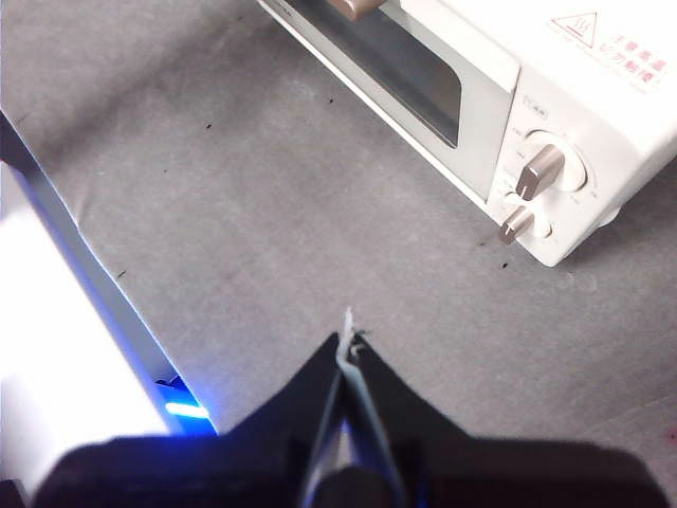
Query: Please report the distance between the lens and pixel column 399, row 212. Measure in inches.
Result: About 15.9 inches.
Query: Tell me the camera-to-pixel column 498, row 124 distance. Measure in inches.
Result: About 10.0 inches.
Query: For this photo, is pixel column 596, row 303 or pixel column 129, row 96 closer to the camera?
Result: Pixel column 596, row 303.
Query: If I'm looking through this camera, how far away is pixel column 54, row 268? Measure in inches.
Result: About 17.4 inches.
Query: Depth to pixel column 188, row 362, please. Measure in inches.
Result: About 15.7 inches.
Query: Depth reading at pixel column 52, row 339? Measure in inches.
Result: About 16.6 inches.
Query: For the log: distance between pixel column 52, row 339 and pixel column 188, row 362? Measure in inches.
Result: About 5.1 inches.
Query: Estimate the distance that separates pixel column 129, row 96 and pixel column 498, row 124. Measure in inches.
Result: About 15.4 inches.
